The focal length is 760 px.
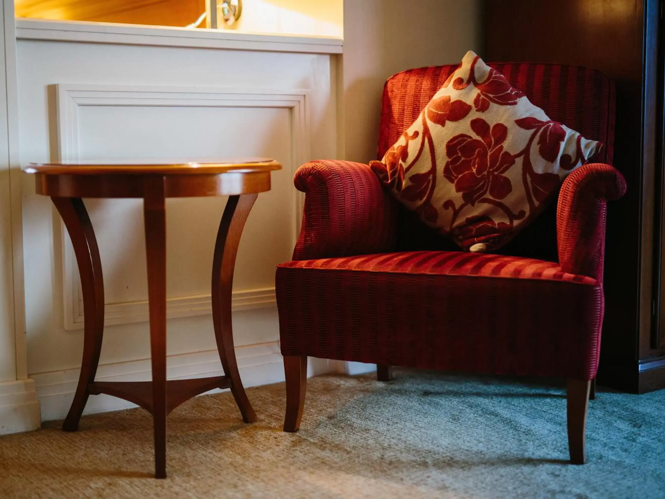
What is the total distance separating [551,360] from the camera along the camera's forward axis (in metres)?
1.50

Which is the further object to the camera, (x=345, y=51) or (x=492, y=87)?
(x=345, y=51)

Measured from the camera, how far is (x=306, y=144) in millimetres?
2161

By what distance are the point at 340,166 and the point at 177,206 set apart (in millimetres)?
490

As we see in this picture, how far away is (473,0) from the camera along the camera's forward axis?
2.42 metres

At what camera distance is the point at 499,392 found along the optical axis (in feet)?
6.59

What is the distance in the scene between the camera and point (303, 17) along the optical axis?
239 cm

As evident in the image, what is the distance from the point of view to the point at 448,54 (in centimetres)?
238

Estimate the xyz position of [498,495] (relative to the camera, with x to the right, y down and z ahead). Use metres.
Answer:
(0.31, 0.45, 1.40)

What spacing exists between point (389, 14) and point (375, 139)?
37 centimetres

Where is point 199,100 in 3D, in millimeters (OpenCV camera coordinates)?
(-349, -391, 2002)

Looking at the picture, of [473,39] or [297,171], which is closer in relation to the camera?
[297,171]

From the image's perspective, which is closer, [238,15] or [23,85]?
[23,85]

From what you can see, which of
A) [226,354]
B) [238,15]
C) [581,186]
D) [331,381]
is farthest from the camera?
[238,15]

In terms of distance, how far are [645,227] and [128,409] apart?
1.41 m

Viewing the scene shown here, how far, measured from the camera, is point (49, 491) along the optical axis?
1443 mm

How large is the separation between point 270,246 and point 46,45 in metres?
0.78

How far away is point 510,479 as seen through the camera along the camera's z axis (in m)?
1.47

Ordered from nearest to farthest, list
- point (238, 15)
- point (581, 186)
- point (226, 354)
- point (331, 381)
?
point (581, 186) → point (226, 354) → point (331, 381) → point (238, 15)

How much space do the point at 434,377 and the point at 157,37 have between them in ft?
3.87

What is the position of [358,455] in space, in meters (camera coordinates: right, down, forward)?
(0.06, 0.43, 1.60)

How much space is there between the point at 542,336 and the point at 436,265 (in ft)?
0.86

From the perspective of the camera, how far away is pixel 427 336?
1574 mm
